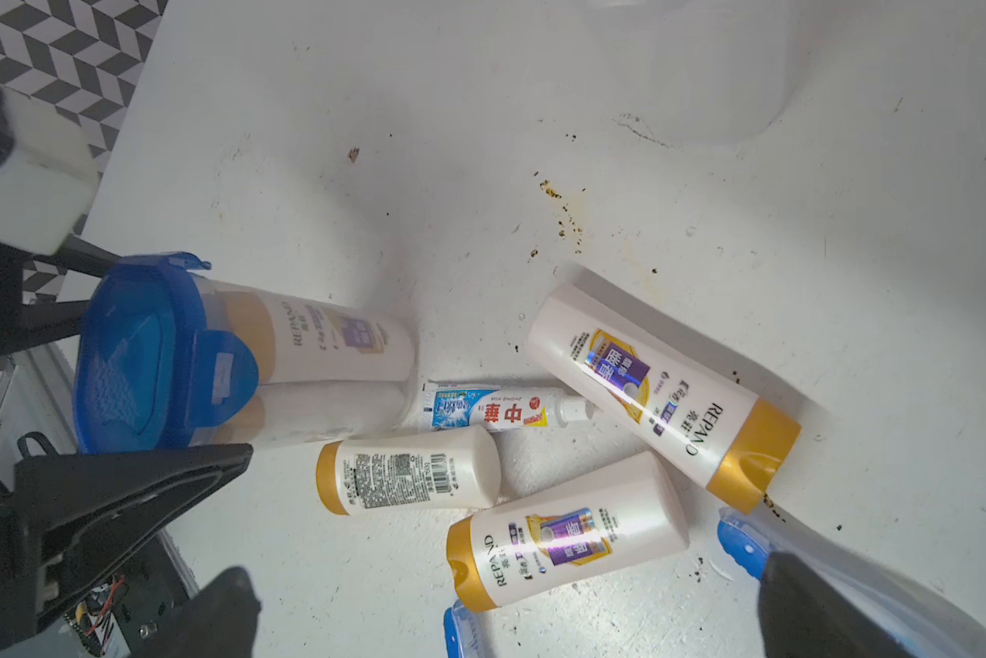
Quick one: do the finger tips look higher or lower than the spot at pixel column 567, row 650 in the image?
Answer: In the image, the finger tips appear higher than the spot at pixel column 567, row 650.
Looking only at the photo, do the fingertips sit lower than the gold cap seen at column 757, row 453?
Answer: Yes.
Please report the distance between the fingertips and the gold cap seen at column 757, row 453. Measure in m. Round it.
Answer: Around 0.15 m to the gold cap seen at column 757, row 453.
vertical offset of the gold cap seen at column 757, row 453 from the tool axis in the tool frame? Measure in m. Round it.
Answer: The gripper's vertical error to the gold cap seen at column 757, row 453, expressed in its own frame, is 0.05 m down.
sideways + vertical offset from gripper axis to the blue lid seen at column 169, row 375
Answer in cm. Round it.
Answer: Aligning the claw with the blue lid seen at column 169, row 375 in the gripper's frame takes 11 cm to the left and 2 cm down.
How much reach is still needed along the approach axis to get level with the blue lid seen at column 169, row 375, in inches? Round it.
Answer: About 4 in along the axis.
